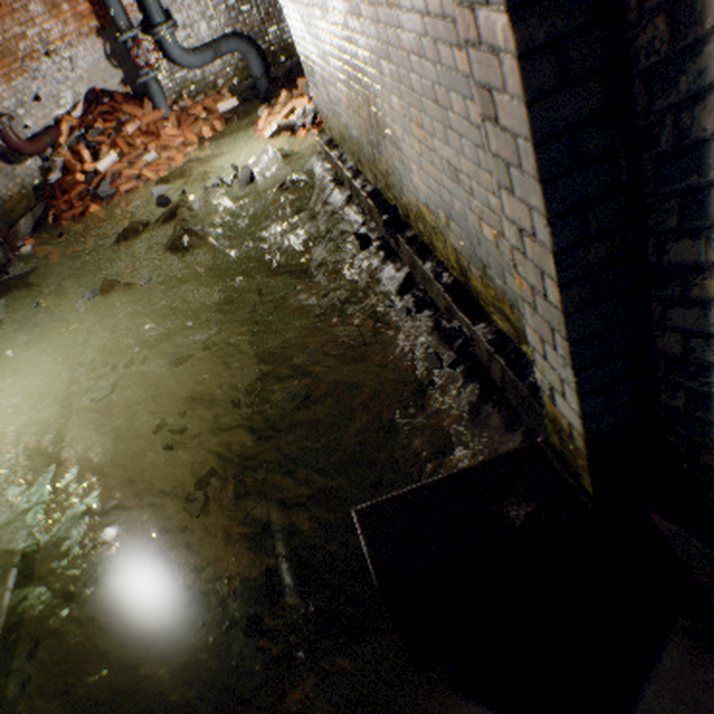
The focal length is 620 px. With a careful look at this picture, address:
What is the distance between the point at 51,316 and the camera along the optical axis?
5985 mm

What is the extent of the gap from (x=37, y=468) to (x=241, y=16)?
8.36 metres

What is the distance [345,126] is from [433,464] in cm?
312

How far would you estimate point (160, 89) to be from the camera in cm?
903

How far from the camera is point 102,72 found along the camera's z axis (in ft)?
29.8

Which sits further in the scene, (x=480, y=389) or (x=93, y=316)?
(x=93, y=316)

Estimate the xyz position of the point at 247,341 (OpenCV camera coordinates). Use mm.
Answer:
(-900, -127, 4858)

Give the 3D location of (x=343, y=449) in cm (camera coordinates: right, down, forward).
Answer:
(-10, 53, 357)

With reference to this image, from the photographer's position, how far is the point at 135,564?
11.6ft

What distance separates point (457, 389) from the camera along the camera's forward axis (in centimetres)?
330

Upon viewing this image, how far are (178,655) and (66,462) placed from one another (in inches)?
84.0

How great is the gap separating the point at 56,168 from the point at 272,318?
5589 mm

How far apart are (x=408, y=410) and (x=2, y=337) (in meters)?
4.61

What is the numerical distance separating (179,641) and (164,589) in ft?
1.17

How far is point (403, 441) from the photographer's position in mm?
3375

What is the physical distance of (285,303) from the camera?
5.08 meters

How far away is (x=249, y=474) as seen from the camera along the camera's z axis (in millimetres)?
3875

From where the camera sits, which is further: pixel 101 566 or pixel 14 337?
pixel 14 337

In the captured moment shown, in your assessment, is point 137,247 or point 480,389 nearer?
point 480,389

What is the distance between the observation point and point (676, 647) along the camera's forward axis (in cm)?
179

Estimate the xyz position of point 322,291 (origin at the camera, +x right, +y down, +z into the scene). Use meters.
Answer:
(-0.30, -0.53, 4.90)

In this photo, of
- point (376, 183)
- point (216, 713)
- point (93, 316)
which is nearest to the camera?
point (216, 713)

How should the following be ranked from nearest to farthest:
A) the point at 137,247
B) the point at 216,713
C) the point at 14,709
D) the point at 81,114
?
the point at 216,713, the point at 14,709, the point at 137,247, the point at 81,114
